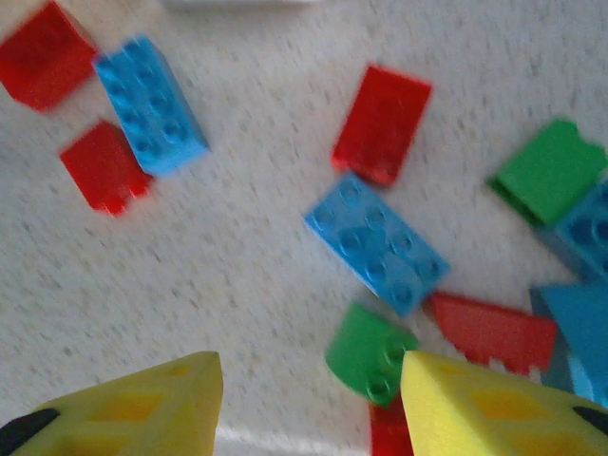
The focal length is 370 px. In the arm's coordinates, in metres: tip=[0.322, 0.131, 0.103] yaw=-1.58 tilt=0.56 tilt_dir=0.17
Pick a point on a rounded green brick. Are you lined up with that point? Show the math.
Rounded green brick: pixel (370, 354)
Going straight down, the gripper lands at: (331, 318)
Gap right in the image ≈ 0.017 m
Gap up in the image ≈ -0.011 m
Image right, in the arm's axes = (cos(yaw), sin(yaw)) = (cos(-1.58), sin(-1.58)) = (-0.009, -1.000)
Image up, in the arm's axes = (-sin(yaw), cos(yaw)) = (1.000, -0.009)
Move = gap right * image right + gap up * image up = 0.017 * (-0.009, -1.000) + (-0.011) * (1.000, -0.009) = (-0.011, -0.017) m
Target = tip + move = (0.322, 0.131) + (-0.011, -0.017) = (0.311, 0.114) m
Distance to move = sqrt((-0.011)^2 + (-0.017)^2) = 0.02025 m
Lined up (within 0.02 m)? 0.02025 >= 0.02, so no
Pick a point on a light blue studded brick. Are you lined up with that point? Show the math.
Light blue studded brick: pixel (375, 242)
Going straight down, the gripper lands at: (331, 318)
Gap right in the image ≈ 0.022 m
Gap up in the image ≈ 0.036 m
Image right, in the arm's axes = (cos(yaw), sin(yaw)) = (cos(-1.58), sin(-1.58)) = (-0.009, -1.000)
Image up, in the arm's axes = (-sin(yaw), cos(yaw)) = (1.000, -0.009)
Move = gap right * image right + gap up * image up = 0.022 * (-0.009, -1.000) + 0.036 * (1.000, -0.009) = (0.036, -0.022) m
Target = tip + move = (0.322, 0.131) + (0.036, -0.022) = (0.358, 0.109) m
Distance to move = sqrt(0.036^2 + (-0.022)^2) = 0.042 m
Lined up (within 0.02 m)? 0.042 >= 0.02, so no
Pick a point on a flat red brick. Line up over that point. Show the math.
Flat red brick: pixel (382, 124)
Going straight down, the gripper lands at: (331, 318)
Gap right in the image ≈ 0.025 m
Gap up in the image ≈ 0.088 m
Image right, in the arm's axes = (cos(yaw), sin(yaw)) = (cos(-1.58), sin(-1.58)) = (-0.009, -1.000)
Image up, in the arm's axes = (-sin(yaw), cos(yaw)) = (1.000, -0.009)
Move = gap right * image right + gap up * image up = 0.025 * (-0.009, -1.000) + 0.088 * (1.000, -0.009) = (0.088, -0.026) m
Target = tip + move = (0.322, 0.131) + (0.088, -0.026) = (0.410, 0.105) m
Distance to move = sqrt(0.088^2 + (-0.026)^2) = 0.092 m
Lined up to begin with (within 0.02 m)? 0.092 >= 0.02, so no
